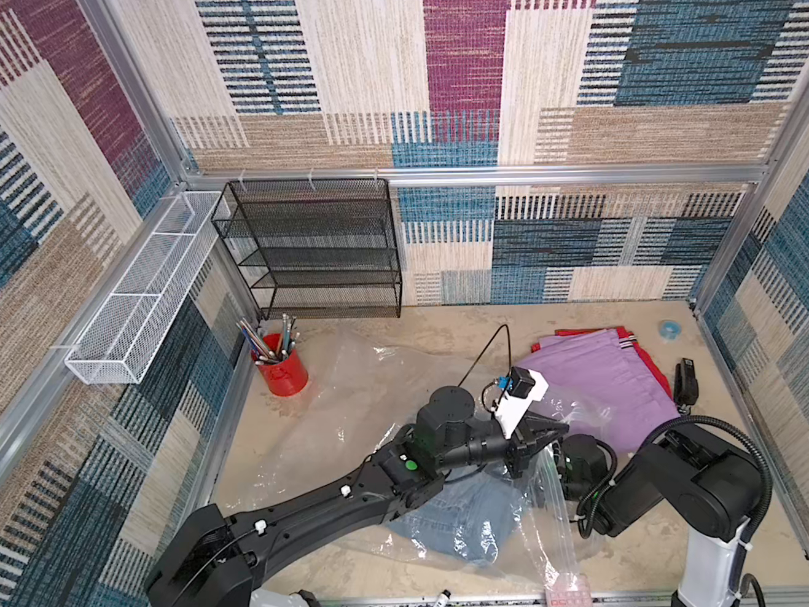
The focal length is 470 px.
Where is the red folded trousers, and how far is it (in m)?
(624, 335), 1.100 m
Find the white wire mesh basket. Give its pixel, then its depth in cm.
(124, 336), 72.5 cm
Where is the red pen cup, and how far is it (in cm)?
(285, 375), 101.5 cm
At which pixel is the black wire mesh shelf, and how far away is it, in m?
(312, 247), 1.118 m
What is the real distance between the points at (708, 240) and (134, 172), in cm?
121.1
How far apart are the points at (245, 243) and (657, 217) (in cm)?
96.0
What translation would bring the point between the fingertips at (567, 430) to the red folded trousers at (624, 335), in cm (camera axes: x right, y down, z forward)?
23.2, -15.5, 42.2
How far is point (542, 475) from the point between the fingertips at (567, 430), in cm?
8.0
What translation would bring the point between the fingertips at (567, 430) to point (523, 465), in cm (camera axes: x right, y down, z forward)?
-7.1, 3.8, -5.6
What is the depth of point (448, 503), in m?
0.83
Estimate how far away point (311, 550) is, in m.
0.48
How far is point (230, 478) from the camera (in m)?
0.96
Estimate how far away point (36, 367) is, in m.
0.62
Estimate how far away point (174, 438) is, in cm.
91.7
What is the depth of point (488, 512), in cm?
83.8
